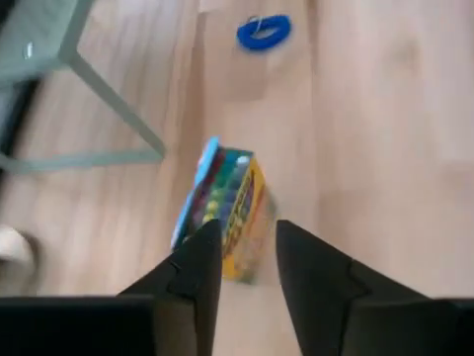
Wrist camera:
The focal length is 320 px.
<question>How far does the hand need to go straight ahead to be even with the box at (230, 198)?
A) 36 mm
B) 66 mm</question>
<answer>B</answer>
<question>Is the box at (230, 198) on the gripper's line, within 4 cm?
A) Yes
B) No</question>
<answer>A</answer>
